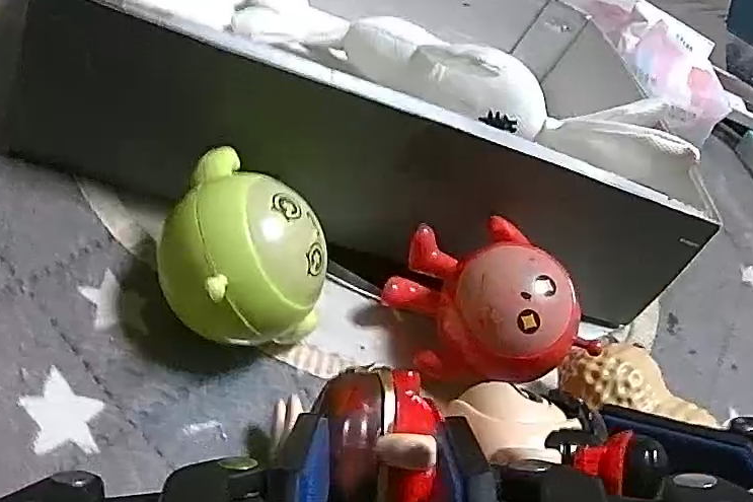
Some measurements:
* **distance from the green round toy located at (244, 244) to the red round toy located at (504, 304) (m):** 0.09
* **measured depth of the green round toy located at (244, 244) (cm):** 20
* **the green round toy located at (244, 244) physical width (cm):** 5
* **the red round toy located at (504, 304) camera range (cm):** 24
